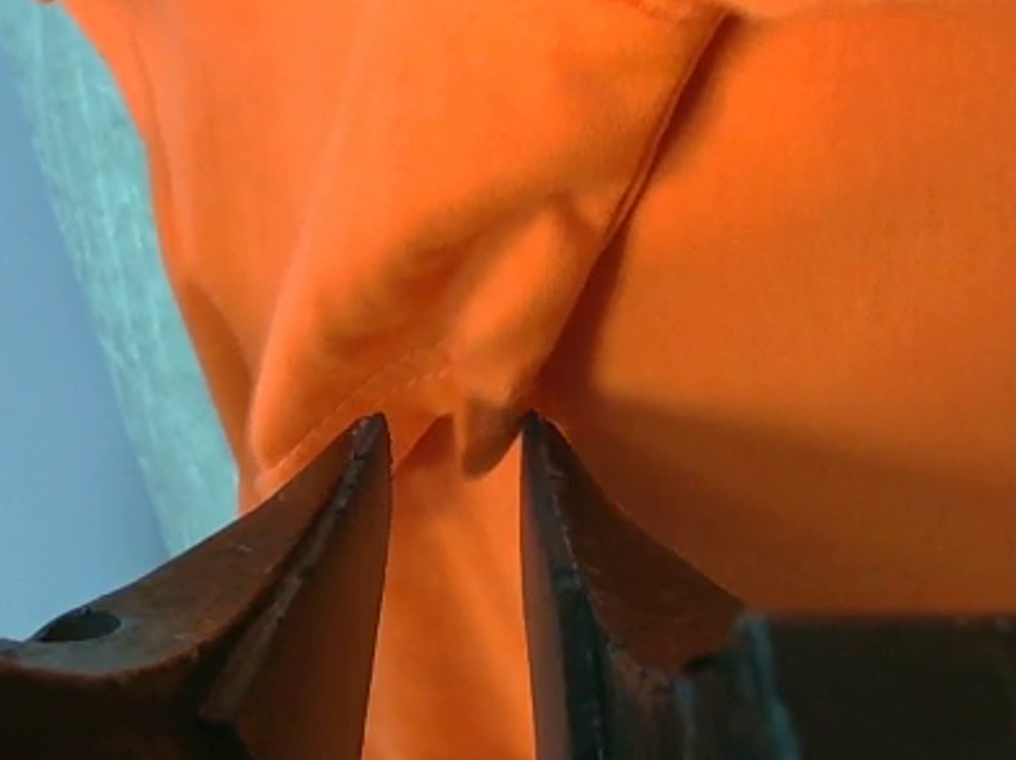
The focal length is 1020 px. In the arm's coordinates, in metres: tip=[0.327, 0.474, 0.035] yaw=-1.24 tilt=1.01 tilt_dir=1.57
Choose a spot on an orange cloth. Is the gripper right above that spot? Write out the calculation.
Orange cloth: pixel (774, 94)
Spot straight below the gripper: (487, 431)
Offset right in the picture ≈ 0.038 m
Offset up in the picture ≈ 0.063 m
Picture right, in the arm's axes = (cos(yaw), sin(yaw)) = (cos(-1.24), sin(-1.24)) = (0.325, -0.946)
Picture up, in the arm's axes = (-sin(yaw), cos(yaw)) = (0.946, 0.325)
Move = offset right × picture right + offset up × picture up = 0.038 × (0.325, -0.946) + 0.063 × (0.946, 0.325) = (0.072, -0.015) m
Goal = tip + move = (0.327, 0.474) + (0.072, -0.015) = (0.399, 0.459) m
Length of the move = √(0.072² + (-0.015)²) = 0.074 m
Lined up (within 0.02 m)? 0.074 ≥ 0.02, so no
